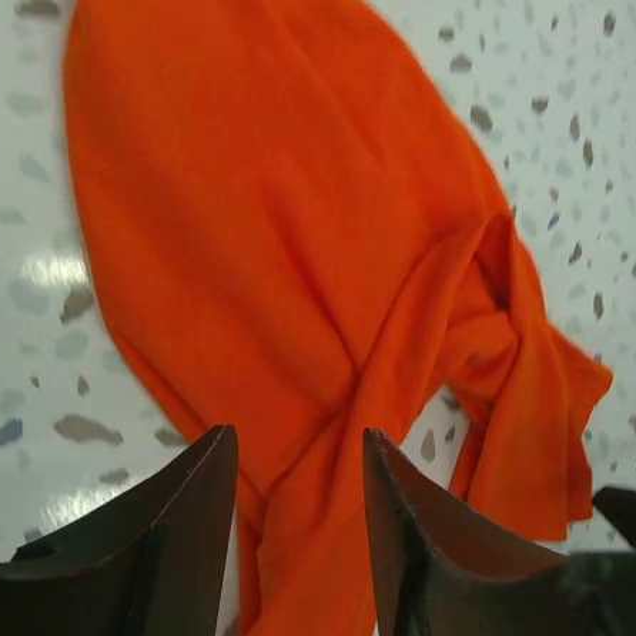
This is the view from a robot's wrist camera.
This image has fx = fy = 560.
Prompt: To get my fingers lined up with the orange t-shirt seen at (291, 241), which way and how far do I move sideways?
Response: 0.009 m left.

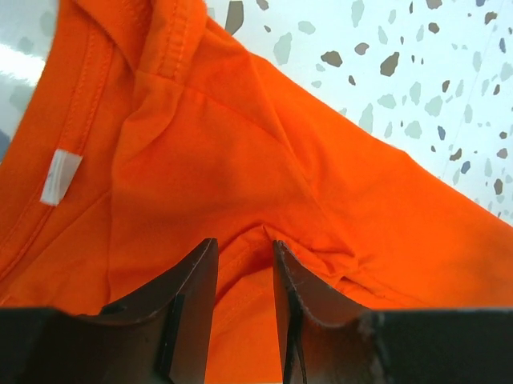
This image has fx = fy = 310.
Prompt: To get my fingers lined up with the white neck label seen at (61, 176), which way and how far do I move sideways?
A: 0.095 m right
B: 0.095 m left
Response: B

